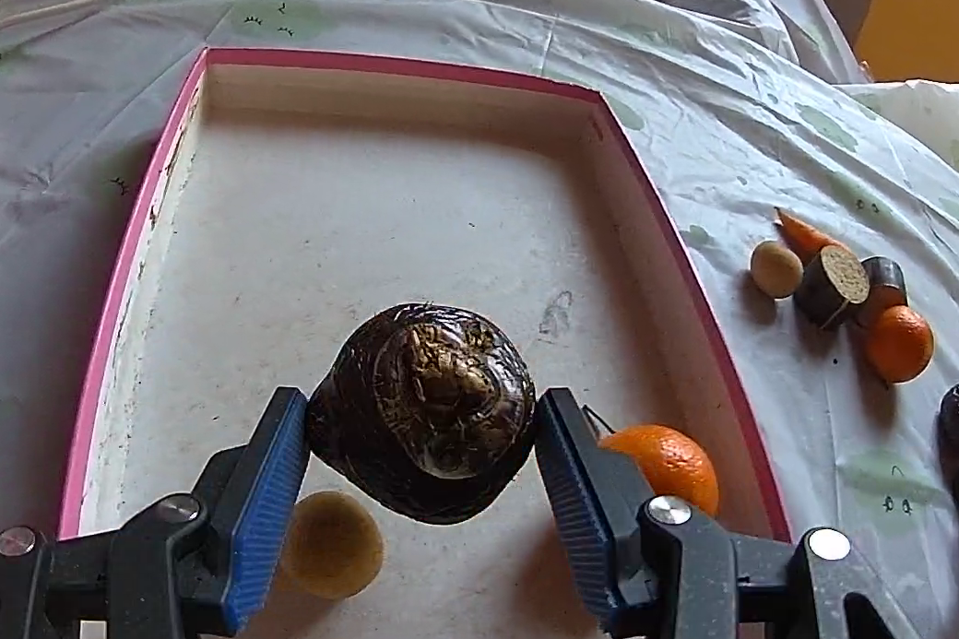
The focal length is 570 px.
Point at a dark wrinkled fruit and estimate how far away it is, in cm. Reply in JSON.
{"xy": [425, 410], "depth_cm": 10.6}
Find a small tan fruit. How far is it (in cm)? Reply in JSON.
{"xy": [333, 544], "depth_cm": 11.8}
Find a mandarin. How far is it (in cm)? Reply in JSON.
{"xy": [665, 464], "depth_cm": 12.7}
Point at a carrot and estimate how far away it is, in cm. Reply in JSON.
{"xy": [803, 233], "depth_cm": 26.1}
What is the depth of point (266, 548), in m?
0.082
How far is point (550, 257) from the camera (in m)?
0.220
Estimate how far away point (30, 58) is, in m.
0.265
